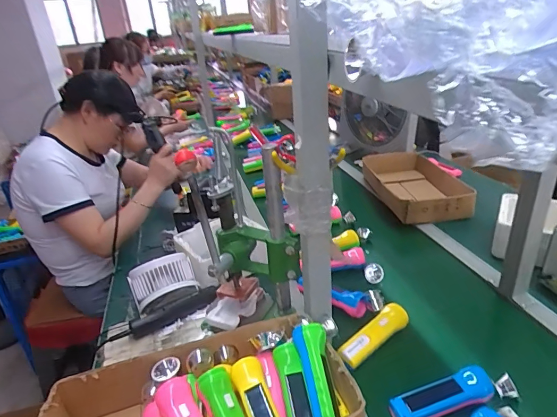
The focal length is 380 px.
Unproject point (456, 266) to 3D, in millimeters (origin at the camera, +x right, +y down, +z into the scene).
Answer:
(451, 146, 967)

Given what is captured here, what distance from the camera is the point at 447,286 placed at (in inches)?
36.32

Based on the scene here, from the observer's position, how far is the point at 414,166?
1.44m

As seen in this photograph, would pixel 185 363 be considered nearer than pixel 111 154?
Yes

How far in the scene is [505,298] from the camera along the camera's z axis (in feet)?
2.66

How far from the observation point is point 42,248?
44.35 inches

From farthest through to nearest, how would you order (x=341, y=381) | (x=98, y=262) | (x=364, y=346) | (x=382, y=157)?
(x=382, y=157) > (x=98, y=262) > (x=364, y=346) > (x=341, y=381)

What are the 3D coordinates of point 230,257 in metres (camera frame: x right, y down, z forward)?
(-0.086, 0.089, 0.699)

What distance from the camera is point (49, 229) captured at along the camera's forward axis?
1095 mm

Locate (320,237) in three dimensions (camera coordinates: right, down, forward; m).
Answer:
(0.068, 0.046, 0.610)

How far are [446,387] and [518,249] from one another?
348 millimetres

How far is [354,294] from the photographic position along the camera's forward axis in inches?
30.94

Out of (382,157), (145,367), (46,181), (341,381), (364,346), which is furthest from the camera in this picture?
(382,157)

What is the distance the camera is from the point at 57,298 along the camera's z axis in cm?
128.3

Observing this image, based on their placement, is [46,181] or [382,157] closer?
[46,181]

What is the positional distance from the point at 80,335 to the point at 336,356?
1.01m

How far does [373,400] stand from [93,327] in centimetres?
94.4

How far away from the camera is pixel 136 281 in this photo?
0.83 metres

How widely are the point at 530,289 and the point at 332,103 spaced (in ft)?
4.36

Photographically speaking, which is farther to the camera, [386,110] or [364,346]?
[386,110]

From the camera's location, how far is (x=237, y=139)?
198.5 cm

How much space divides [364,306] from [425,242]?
0.38 m

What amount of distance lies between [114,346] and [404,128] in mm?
1196
